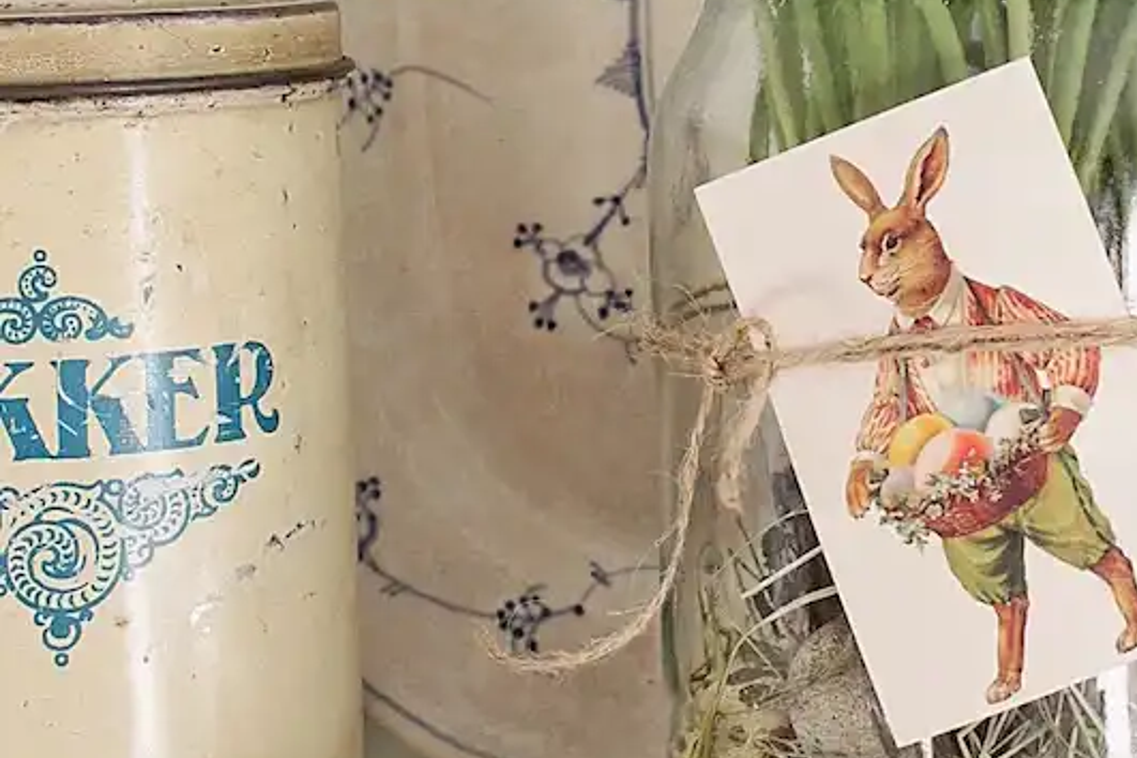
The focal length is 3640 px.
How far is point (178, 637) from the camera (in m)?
0.797
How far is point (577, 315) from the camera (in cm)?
94.5
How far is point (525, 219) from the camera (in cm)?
94.5
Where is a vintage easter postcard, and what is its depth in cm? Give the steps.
Position in the image: (971, 437)
Edge pixels: (866, 123), (1067, 679)
Apparent size = sqrt((1067 - 866)^2 + (679 - 123)^2) = 591 px
Actual size: about 12.6 cm
Depth = focal length * actual size / apparent size = 3640 * 12.6 / 591 = 77.6 cm
